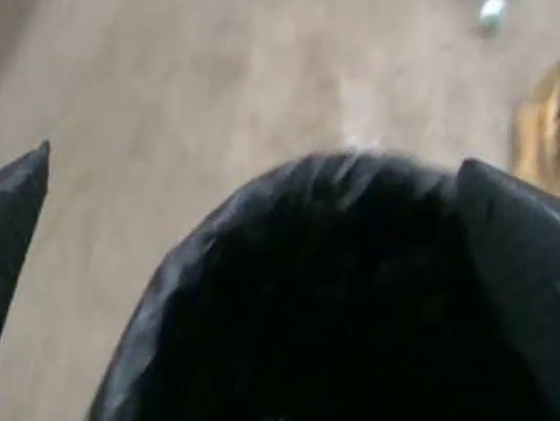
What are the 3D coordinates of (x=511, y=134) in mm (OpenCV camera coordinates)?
(305, -77, 735)

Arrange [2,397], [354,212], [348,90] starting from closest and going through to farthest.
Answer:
[354,212] → [2,397] → [348,90]

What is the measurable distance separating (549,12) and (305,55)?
1.451ft

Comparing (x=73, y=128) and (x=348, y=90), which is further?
(x=348, y=90)

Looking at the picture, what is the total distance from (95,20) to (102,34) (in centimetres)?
2.9

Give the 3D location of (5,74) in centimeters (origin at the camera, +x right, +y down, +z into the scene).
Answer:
(-35.8, -13.3, 64.4)

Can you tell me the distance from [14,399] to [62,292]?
0.293 feet

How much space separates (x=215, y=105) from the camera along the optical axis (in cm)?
67.5

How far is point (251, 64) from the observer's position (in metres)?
0.727

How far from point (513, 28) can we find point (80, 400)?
76.5cm

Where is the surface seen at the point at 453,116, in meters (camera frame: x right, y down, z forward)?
(0.231, -0.096, 0.736)

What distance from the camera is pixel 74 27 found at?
711 millimetres

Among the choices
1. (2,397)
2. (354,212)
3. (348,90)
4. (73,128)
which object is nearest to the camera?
(354,212)

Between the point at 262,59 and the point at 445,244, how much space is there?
50.8 cm

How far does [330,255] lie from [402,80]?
0.532 m

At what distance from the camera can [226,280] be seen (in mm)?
241

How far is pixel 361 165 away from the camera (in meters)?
0.260

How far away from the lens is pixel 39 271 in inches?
20.15

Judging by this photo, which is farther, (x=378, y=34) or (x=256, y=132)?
(x=378, y=34)

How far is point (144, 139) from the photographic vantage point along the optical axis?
62.4 centimetres

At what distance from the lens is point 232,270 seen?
241 millimetres

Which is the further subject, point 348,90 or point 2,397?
point 348,90

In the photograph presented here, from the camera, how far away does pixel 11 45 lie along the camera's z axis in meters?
0.674
